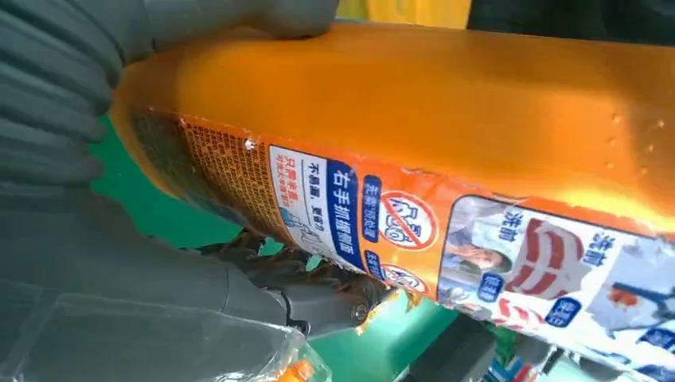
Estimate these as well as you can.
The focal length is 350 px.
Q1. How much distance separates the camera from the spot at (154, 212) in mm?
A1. 223 mm

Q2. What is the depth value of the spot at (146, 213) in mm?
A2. 221 mm

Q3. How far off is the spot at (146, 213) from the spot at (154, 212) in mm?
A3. 5 mm

